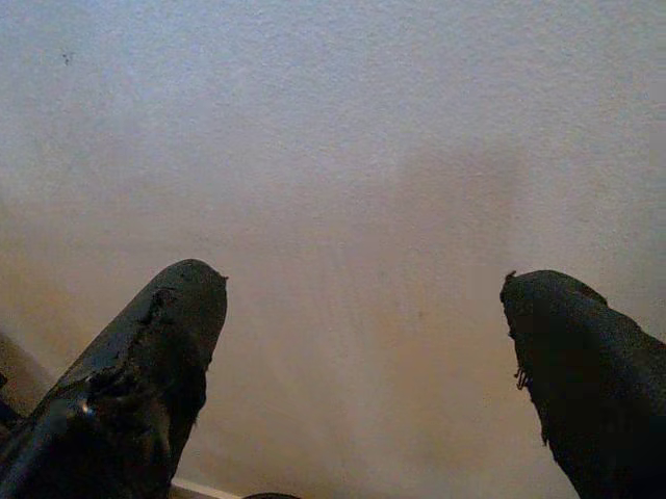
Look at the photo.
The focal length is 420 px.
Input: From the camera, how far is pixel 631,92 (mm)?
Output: It's about 177 millimeters away.
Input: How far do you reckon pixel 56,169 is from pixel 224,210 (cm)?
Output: They're about 13.0 centimeters apart.
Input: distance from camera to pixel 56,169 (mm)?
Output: Its depth is about 301 millimeters.
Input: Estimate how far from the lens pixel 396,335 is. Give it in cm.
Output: It's about 32.0 centimeters away.
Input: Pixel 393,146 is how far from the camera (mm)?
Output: Somewhere near 222 millimeters.
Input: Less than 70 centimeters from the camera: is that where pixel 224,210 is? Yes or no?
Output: Yes
